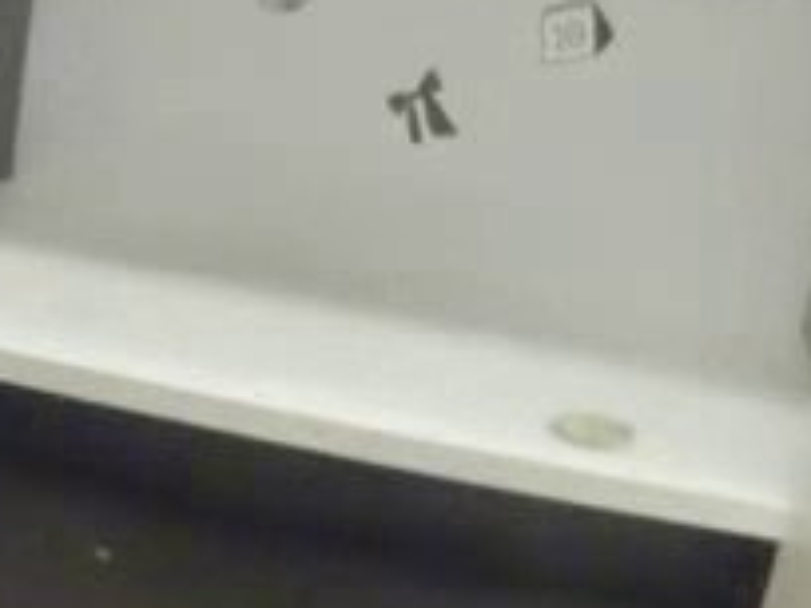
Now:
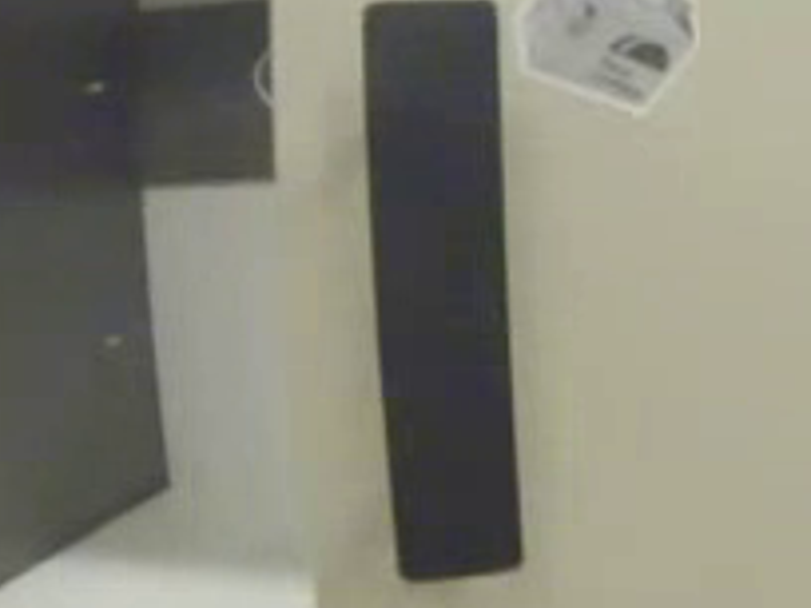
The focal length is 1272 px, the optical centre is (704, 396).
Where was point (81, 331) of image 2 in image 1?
out of view
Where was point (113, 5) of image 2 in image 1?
out of view
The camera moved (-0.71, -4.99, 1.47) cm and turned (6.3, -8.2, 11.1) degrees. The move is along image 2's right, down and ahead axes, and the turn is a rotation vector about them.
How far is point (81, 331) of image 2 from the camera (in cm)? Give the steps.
Same point in image 1: out of view, so can't triangulate
Depth by eye ~ 61.7 cm
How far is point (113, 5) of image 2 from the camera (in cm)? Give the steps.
Same point in image 1: out of view, so can't triangulate
Depth by eye ~ 61.9 cm
